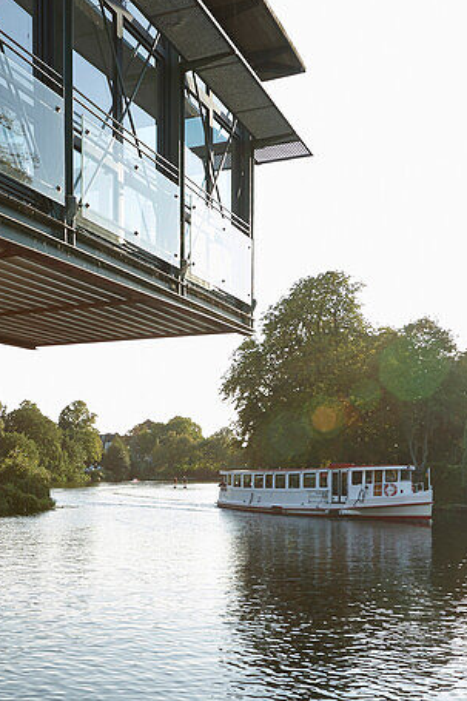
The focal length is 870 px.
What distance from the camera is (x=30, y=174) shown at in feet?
25.8

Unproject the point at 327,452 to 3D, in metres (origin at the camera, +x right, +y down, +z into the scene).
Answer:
(7.62, 8.51, 70.80)

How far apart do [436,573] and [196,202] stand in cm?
1995

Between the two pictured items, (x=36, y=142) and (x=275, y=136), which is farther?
(x=275, y=136)

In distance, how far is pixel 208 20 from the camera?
36.3 feet

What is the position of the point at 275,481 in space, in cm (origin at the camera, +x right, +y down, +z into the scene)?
(302, 977, 6319)

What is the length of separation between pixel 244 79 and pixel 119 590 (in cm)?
1523

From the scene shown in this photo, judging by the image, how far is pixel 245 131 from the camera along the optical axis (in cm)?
1373

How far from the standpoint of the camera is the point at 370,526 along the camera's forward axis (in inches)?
1920

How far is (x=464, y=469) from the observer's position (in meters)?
56.3

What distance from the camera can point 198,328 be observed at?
1185cm

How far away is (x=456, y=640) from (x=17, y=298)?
12293 millimetres

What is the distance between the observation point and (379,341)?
234 ft

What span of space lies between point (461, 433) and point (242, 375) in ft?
62.5

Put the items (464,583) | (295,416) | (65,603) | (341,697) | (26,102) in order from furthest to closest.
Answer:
(295,416)
(464,583)
(65,603)
(341,697)
(26,102)

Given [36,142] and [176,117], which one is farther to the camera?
[176,117]

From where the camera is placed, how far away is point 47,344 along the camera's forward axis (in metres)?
12.5

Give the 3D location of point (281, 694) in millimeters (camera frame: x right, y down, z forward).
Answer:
(741, 5278, 12734)

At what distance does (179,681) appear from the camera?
1317 centimetres

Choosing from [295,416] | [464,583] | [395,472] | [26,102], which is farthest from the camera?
[295,416]

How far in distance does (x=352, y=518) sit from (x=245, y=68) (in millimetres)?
44823

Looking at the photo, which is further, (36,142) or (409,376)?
(409,376)

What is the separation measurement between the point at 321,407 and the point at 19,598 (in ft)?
170
